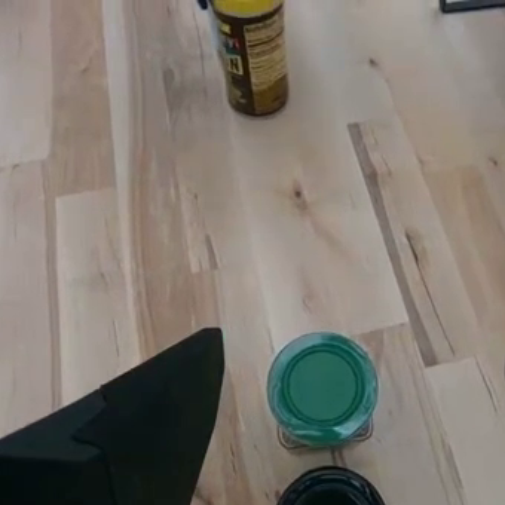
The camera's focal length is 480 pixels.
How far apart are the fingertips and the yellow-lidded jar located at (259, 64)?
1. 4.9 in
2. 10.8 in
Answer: 2
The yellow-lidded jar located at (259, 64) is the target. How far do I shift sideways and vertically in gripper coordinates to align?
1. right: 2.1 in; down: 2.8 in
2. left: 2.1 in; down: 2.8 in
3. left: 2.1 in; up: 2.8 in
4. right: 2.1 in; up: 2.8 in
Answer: 3
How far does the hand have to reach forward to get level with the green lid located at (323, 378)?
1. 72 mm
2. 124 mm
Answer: 1
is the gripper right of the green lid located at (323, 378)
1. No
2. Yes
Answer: 2
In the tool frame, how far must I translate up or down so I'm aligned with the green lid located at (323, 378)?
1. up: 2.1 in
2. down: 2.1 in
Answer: 2
